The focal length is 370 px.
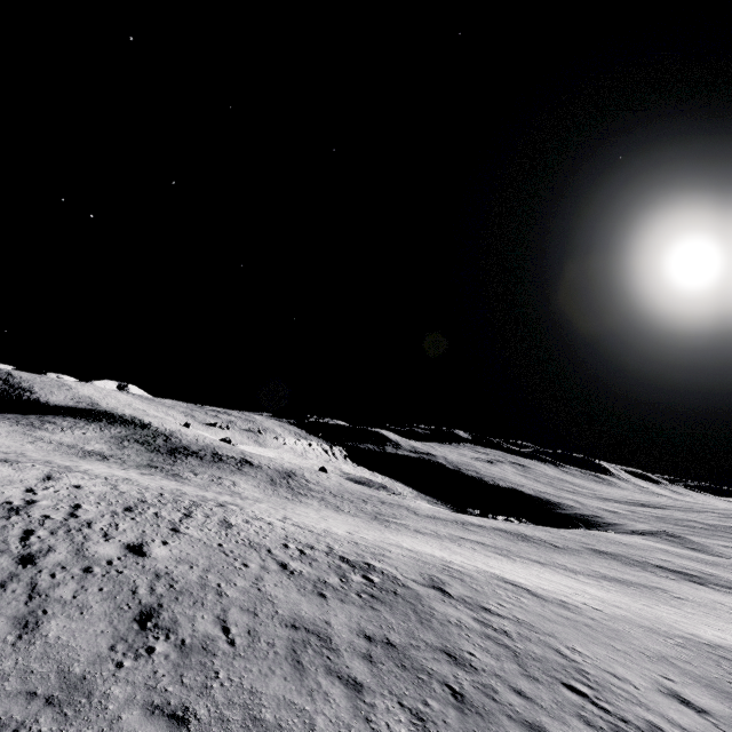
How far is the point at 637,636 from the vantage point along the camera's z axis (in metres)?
15.4

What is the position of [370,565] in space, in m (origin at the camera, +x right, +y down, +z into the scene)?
(0.19, 9.49, 17.41)

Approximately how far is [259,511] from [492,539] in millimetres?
30872

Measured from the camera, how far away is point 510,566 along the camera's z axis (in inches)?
1112

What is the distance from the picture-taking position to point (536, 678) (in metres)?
10.4

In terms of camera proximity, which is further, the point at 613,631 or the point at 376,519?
the point at 376,519

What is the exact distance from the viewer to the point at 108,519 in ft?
52.6

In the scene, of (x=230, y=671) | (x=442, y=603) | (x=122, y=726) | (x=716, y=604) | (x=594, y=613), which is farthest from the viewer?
(x=716, y=604)

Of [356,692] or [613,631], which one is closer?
[356,692]

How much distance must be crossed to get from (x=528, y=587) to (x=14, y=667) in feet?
71.8

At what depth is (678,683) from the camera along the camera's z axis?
38.5ft

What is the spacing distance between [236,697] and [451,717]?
4.80m

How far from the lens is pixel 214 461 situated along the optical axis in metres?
63.5

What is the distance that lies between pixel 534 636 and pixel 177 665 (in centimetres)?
1178

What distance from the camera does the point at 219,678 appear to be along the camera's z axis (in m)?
8.13

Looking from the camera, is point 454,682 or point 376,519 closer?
point 454,682

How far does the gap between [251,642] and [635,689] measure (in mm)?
11339

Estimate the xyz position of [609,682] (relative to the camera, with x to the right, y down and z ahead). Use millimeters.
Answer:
(7284, 9478, 10969)

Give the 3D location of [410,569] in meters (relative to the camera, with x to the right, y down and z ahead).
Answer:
(2.21, 10.19, 18.38)

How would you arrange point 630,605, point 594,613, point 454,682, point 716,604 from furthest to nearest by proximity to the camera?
point 716,604 > point 630,605 > point 594,613 > point 454,682

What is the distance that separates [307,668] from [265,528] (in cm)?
1224

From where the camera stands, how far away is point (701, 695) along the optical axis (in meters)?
11.2

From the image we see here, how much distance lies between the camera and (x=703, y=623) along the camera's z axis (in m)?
21.7
